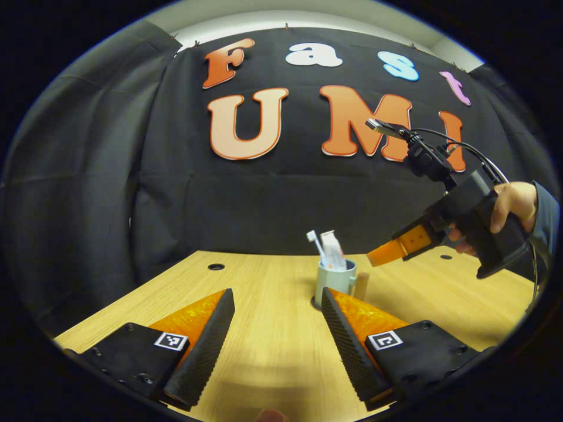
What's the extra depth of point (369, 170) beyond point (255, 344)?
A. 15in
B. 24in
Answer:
A
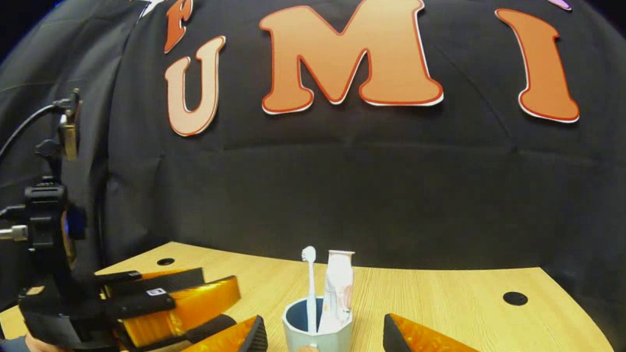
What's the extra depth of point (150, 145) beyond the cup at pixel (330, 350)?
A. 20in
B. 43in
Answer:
A
